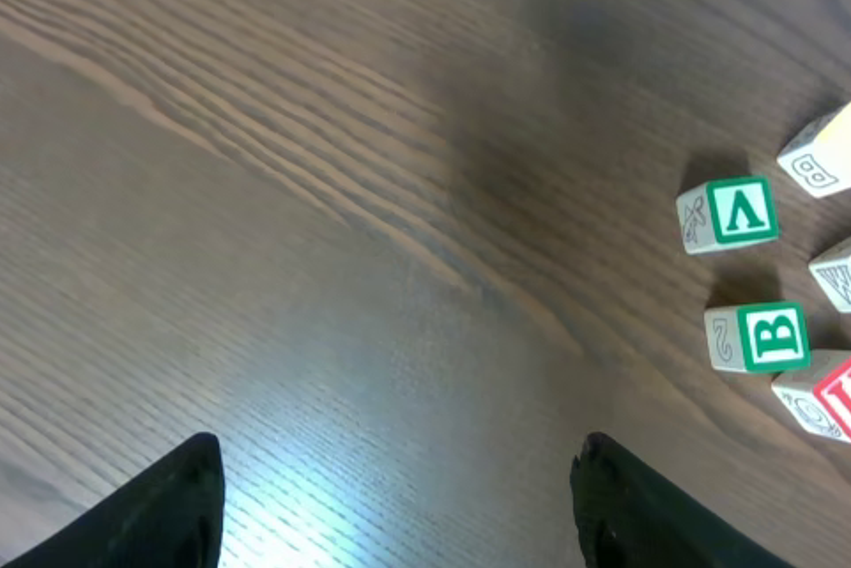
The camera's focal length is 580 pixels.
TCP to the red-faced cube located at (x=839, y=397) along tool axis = 0.132 metres.
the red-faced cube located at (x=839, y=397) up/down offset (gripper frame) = 0.093 metres down.
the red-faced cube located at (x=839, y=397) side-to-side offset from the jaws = 0.200 metres to the right.
